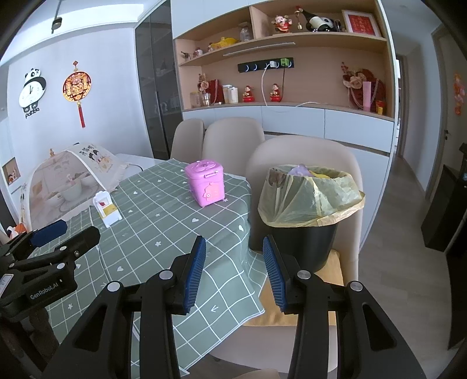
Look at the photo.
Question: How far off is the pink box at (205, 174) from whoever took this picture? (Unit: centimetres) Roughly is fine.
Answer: 39 centimetres

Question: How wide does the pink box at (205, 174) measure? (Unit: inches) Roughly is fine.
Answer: 3 inches

